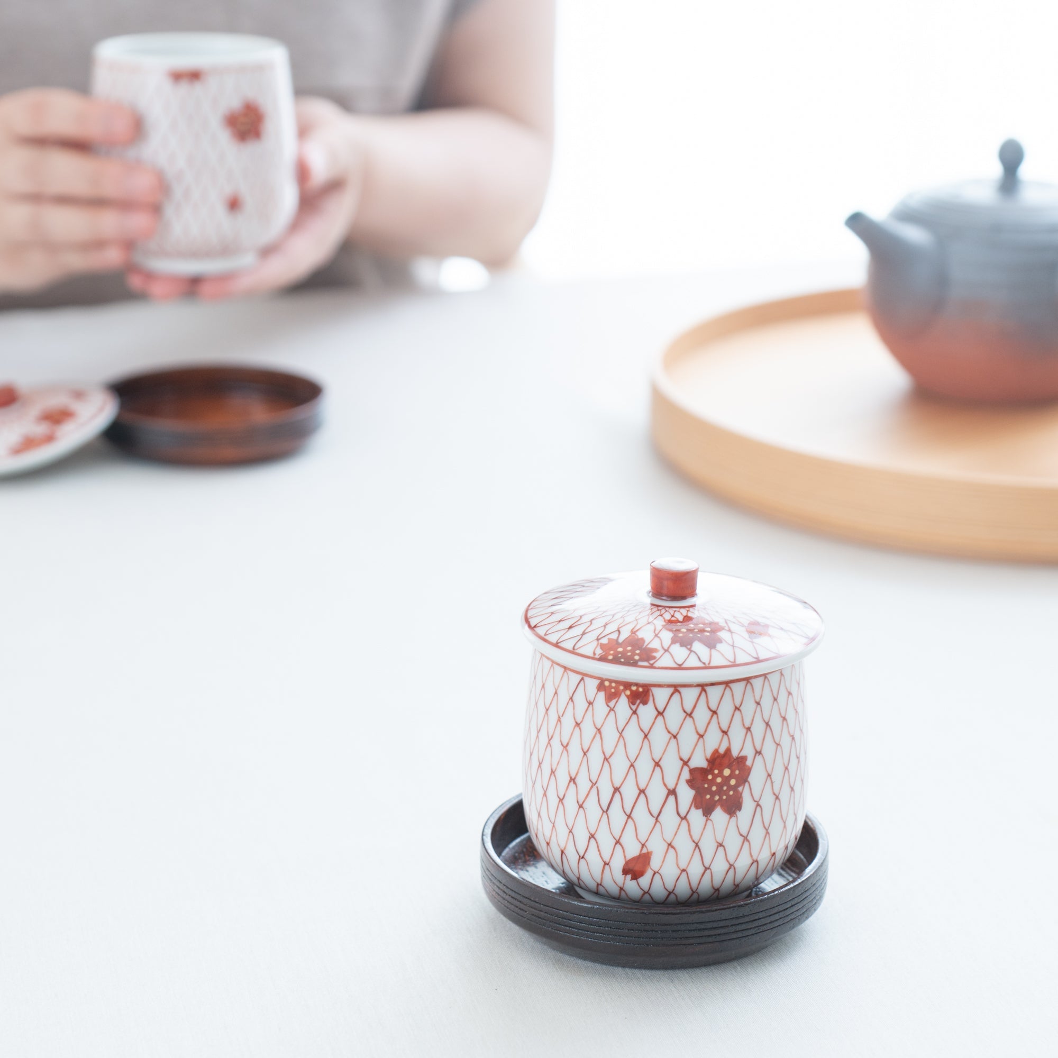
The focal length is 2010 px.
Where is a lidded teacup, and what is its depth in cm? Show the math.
Pixel: (665, 730)
Edges: (653, 901), (681, 558)
Size in pixels = √((681 − 653)² + (901 − 558)²) = 344 px
Real size ≈ 9.2 cm
Distance = focal length × real size ÷ size in pixels = 2010 × 9.2 ÷ 344 = 53.8 cm
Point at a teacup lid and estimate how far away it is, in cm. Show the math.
Pixel: (672, 626)
Edges: (523, 622), (822, 628)
Size in pixels = √((822 − 523)² + (628 − 622)²) = 299 px
Real size ≈ 8.0 cm
Distance = focal length × real size ÷ size in pixels = 2010 × 8.0 ÷ 299 = 53.8 cm
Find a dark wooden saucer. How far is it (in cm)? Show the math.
Pixel: (643, 920)
Edges: (484, 888), (811, 914)
Size in pixels = √((811 − 484)² + (914 − 888)²) = 328 px
Real size ≈ 8.9 cm
Distance = focal length × real size ÷ size in pixels = 2010 × 8.9 ÷ 328 = 54.5 cm
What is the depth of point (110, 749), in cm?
66.7
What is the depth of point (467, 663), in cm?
73.0
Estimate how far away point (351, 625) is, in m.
0.766
